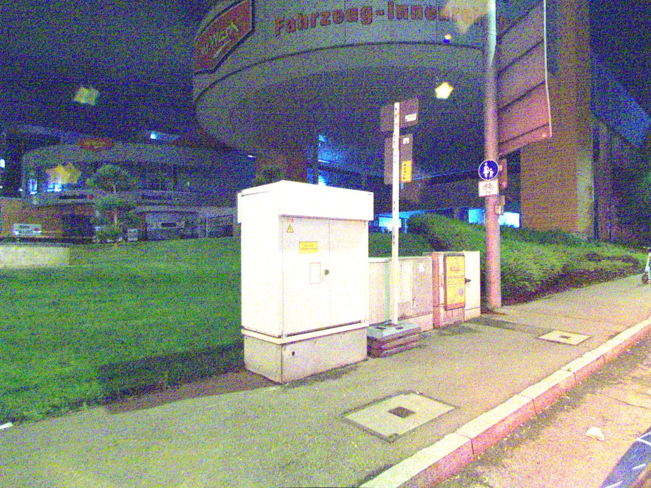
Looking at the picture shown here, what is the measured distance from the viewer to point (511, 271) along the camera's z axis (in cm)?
914

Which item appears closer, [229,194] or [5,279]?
[5,279]

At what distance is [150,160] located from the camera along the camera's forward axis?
4817 centimetres

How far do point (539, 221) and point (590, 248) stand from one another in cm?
785

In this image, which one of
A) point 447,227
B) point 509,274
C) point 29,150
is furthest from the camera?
point 29,150

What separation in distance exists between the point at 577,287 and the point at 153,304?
11.5 meters

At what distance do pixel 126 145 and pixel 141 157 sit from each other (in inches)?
82.8

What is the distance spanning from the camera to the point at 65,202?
4888cm

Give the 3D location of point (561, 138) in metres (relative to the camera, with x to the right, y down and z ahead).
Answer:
(14.32, -6.19, 24.47)

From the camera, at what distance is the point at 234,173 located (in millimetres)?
53557

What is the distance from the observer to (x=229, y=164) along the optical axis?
5306cm

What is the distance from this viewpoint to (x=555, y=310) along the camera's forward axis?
7.92 m

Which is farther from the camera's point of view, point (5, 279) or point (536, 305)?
point (536, 305)

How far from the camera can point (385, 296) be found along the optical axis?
5.54 metres

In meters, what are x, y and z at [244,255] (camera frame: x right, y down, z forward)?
(-0.88, 0.12, 4.37)

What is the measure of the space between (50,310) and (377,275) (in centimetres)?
415

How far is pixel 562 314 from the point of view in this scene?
7.55 metres

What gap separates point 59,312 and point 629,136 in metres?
48.3

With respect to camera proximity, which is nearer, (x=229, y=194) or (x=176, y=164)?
(x=176, y=164)

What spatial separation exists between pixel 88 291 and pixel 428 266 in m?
5.04

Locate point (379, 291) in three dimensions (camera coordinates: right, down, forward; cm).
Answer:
(73, 62, 544)

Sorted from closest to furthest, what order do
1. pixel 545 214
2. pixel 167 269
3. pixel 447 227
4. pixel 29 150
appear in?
pixel 167 269
pixel 447 227
pixel 545 214
pixel 29 150

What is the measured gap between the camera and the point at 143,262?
8.62 metres
